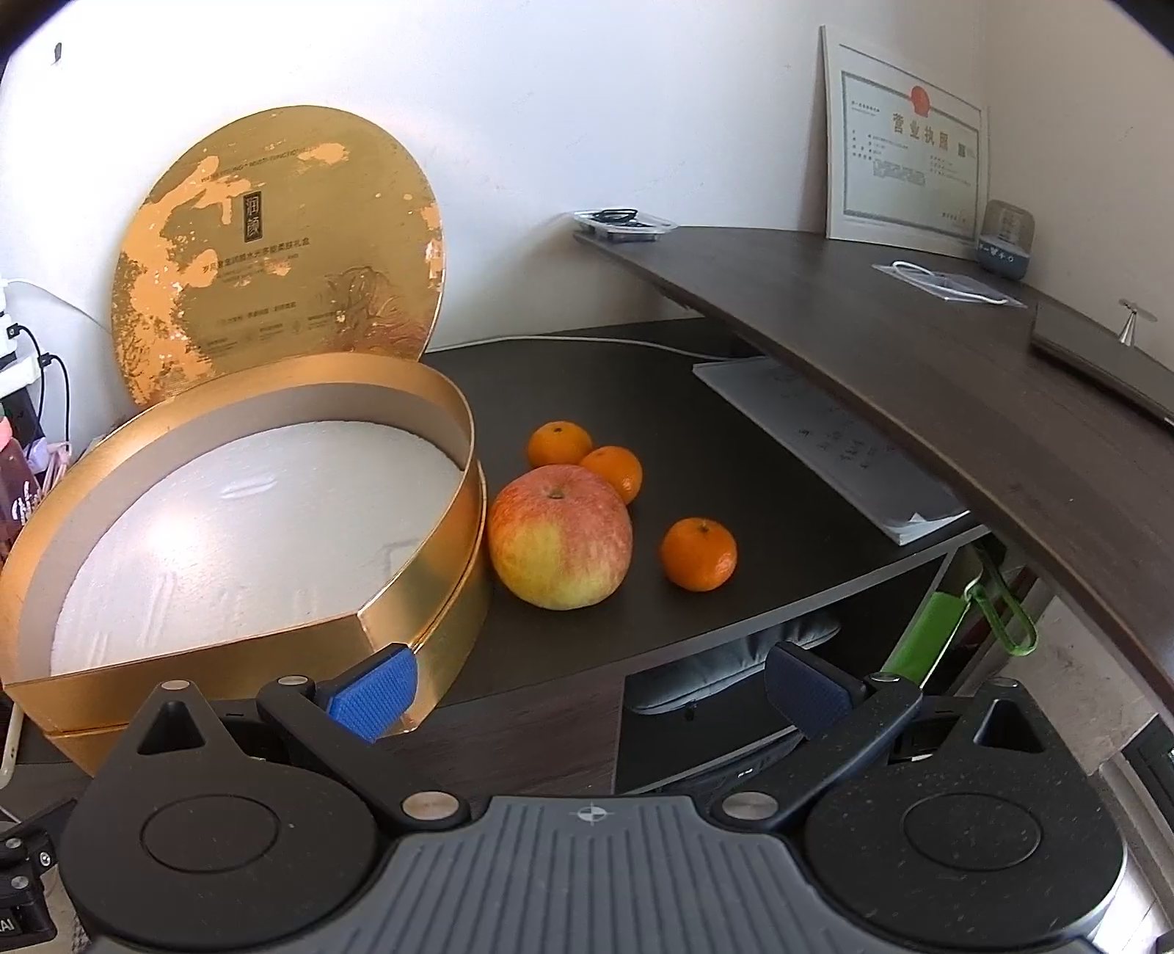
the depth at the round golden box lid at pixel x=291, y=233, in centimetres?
Approx. 38.8 centimetres
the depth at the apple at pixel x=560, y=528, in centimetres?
Approx. 26.9 centimetres
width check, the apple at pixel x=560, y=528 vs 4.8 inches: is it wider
No
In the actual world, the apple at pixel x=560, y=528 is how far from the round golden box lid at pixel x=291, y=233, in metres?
Approx. 0.384 metres
